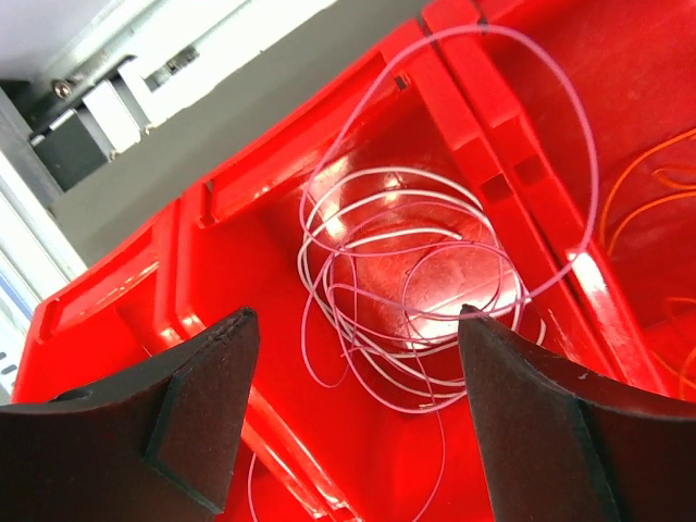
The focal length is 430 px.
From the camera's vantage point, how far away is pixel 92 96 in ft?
0.76

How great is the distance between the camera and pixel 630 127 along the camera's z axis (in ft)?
0.56

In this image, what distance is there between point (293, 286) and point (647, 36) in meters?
0.18

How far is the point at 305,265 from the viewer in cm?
21.5

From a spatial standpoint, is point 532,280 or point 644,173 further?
point 644,173

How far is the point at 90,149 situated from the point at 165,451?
0.23 m

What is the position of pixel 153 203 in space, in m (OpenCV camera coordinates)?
(-0.107, -0.031, 0.227)

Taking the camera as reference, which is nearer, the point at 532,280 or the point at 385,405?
the point at 532,280

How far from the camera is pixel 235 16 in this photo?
20.9cm

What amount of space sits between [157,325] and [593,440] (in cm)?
13.8

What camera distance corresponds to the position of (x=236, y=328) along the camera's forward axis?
123 millimetres

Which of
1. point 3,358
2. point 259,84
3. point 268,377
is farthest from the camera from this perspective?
point 3,358

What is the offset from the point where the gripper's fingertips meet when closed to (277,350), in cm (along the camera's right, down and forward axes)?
(-3.2, 1.7, 2.5)

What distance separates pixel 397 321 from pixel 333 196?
0.238 feet

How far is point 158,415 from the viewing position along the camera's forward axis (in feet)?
0.25

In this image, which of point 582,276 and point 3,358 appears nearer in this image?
point 582,276

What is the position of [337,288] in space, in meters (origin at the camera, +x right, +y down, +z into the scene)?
(-0.008, 0.014, 0.221)

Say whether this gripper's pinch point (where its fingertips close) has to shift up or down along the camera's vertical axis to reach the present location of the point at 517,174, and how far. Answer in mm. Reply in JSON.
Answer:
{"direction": "up", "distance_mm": 43}

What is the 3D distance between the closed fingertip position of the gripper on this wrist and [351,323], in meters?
0.08

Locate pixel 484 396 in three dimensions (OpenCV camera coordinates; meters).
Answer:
(0.036, 0.037, 0.116)

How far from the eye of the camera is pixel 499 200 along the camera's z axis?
0.12 meters

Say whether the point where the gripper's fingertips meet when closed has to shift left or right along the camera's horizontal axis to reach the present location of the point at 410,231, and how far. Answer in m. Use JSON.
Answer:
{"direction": "right", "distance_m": 0.026}

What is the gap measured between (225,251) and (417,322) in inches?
4.06

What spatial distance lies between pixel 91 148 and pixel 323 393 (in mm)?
194

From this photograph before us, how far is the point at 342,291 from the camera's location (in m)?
0.22

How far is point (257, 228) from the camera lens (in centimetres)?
19.8

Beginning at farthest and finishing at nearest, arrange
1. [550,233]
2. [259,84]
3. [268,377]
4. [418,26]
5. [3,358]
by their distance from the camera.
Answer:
[3,358]
[259,84]
[268,377]
[418,26]
[550,233]
